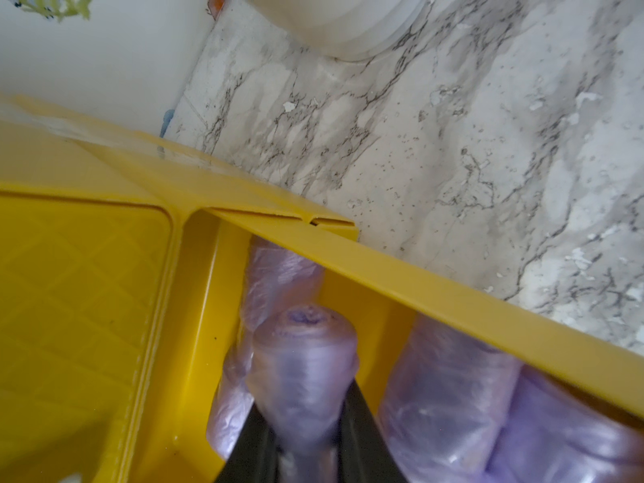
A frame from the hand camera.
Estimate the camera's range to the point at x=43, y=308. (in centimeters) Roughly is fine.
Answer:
6 cm or so.
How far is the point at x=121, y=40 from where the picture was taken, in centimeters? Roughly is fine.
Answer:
Somewhere near 24 cm.
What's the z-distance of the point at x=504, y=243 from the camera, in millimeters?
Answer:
173 mm, roughly.
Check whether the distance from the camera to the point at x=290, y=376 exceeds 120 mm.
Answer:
No
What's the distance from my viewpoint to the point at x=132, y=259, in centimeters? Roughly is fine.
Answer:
It's roughly 7 cm from the lens.
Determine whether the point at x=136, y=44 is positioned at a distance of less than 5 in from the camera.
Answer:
No
